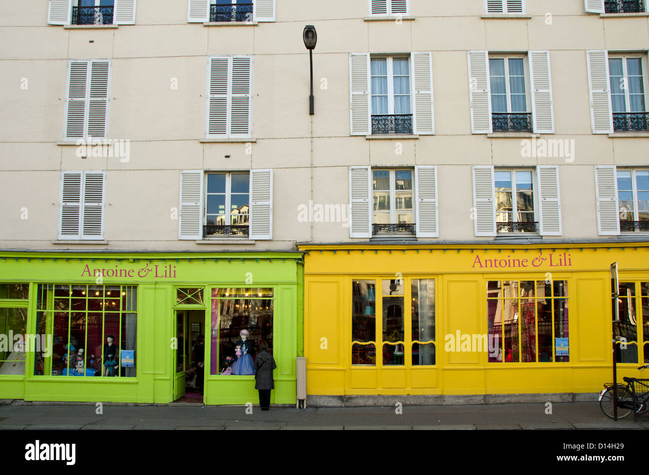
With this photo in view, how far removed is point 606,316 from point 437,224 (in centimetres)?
445

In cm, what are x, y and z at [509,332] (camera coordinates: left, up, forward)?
(-437, -225, 1163)

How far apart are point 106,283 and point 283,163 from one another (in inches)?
205

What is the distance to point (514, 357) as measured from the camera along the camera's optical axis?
1159cm

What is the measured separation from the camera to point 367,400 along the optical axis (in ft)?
37.3

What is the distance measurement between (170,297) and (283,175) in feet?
13.2

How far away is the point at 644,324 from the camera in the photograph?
11625mm

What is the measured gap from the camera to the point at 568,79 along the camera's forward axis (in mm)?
12211

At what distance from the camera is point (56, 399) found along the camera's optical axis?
38.5 ft

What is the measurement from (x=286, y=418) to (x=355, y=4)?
10.1 metres

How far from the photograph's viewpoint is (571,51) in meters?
12.3

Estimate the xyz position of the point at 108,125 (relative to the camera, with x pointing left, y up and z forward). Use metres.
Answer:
(5.46, 2.83, 12.47)

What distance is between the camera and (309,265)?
1163cm

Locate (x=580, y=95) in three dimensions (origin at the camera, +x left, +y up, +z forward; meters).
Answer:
(-6.32, 3.50, 12.17)

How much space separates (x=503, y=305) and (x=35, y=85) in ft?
42.3

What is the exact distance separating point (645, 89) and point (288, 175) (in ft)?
29.9

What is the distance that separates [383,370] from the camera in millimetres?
11438

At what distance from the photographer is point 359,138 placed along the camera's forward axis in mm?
12141
